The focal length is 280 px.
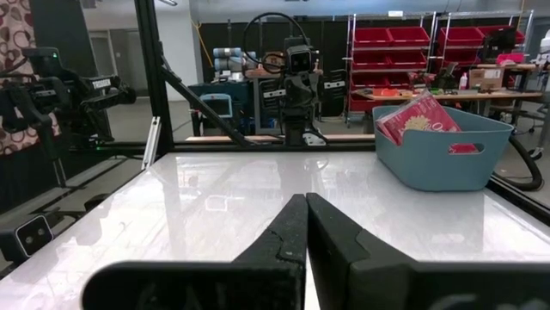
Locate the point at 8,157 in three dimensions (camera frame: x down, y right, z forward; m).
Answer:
(0.007, -1.996, 2.057)

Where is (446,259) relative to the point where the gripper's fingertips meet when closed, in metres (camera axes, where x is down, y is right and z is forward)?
(0.108, 0.198, 0.229)

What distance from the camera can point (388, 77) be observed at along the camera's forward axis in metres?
3.605

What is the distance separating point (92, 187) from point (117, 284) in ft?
10.311

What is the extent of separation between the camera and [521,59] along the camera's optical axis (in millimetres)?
3207

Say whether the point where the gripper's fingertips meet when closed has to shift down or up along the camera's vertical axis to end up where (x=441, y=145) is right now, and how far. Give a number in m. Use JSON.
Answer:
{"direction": "up", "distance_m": 0.037}

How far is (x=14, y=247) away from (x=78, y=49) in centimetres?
299.6

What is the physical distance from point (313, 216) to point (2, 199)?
278.6 cm

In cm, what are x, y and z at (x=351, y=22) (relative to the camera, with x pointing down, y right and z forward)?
(-175.9, 99.2, 366.0)

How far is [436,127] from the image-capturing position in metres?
0.509

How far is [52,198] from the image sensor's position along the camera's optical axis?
2.419 metres

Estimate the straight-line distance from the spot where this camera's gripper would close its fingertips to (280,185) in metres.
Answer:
0.446

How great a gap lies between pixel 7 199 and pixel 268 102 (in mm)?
2498

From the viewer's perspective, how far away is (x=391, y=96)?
9.146 ft

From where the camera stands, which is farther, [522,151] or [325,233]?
[522,151]

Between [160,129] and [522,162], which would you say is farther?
[522,162]

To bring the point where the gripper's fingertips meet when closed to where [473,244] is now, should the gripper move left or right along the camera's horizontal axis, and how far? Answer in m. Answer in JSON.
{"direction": "right", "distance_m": 0.251}

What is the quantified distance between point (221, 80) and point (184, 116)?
137.6 cm

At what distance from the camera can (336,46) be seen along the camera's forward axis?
150.83 inches

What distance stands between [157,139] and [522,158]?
3.536 metres

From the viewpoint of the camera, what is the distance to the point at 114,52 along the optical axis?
12.212 feet

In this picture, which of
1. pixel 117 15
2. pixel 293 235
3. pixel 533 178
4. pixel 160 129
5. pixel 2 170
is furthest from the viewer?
pixel 117 15

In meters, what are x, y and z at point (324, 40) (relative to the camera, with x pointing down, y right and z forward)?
(-1.600, 0.668, 3.832)

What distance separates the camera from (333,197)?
501 millimetres

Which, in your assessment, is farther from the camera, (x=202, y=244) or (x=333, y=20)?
(x=333, y=20)

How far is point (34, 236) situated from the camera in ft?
1.196

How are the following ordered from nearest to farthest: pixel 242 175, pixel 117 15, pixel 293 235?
1. pixel 293 235
2. pixel 242 175
3. pixel 117 15
